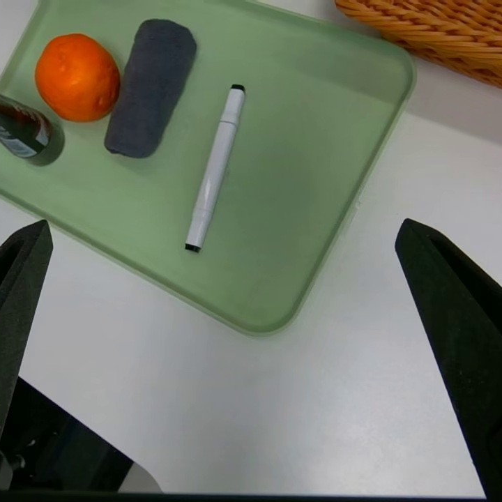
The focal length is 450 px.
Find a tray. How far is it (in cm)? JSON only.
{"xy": [327, 79], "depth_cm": 38.9}
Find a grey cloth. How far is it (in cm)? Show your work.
Location: (162, 53)
Edges: (122, 81), (178, 98)
Size in the image = sqrt((178 - 122)^2 + (98 - 81)^2) = 59 px
True size: about 5.2 cm
Depth = focal length * true size / size in the image = 450 * 5.2 / 59 = 39.7 cm
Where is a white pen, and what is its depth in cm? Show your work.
Location: (222, 147)
Edges: (192, 250), (240, 85)
Size in the image = sqrt((240 - 192)^2 + (250 - 85)^2) = 172 px
True size: about 15.1 cm
Depth = focal length * true size / size in the image = 450 * 15.1 / 172 = 39.5 cm
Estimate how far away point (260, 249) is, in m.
0.383
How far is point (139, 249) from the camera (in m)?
0.414
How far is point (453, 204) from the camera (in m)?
0.349
